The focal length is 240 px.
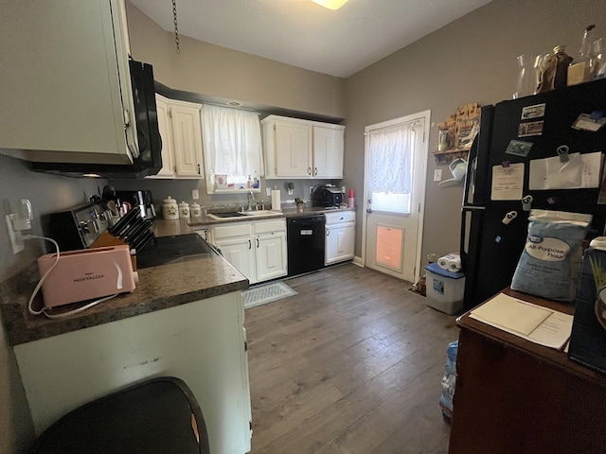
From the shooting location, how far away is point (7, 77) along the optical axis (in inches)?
23.8

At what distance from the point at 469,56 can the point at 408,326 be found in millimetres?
2657

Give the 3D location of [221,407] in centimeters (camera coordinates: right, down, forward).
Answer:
(-34, 74, 100)

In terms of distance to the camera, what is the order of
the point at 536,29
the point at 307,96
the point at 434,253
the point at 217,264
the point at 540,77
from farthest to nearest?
1. the point at 307,96
2. the point at 434,253
3. the point at 536,29
4. the point at 540,77
5. the point at 217,264

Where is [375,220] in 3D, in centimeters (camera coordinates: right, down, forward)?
(107, -9, 358)

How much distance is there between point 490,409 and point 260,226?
2552mm

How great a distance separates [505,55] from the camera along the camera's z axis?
6.95ft

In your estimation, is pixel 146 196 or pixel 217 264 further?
pixel 146 196

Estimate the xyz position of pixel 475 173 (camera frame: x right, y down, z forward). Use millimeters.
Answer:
(1200, -371, 1685)

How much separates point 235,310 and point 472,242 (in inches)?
65.8

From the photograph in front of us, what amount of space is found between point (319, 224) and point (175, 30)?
2.58 metres

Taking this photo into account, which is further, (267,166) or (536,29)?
(267,166)

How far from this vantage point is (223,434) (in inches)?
40.3

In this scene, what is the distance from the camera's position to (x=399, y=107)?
9.99ft

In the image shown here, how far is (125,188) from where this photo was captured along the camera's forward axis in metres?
2.74

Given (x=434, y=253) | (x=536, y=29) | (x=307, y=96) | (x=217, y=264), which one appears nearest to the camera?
(x=217, y=264)

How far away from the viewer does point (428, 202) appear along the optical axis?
9.37ft

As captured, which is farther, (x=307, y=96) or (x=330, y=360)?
(x=307, y=96)

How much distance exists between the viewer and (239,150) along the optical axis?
3.26 meters

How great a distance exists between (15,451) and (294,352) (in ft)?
4.87

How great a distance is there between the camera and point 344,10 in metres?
2.24

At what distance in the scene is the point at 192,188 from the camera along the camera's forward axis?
10.3 ft

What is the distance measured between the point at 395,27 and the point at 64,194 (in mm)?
3156
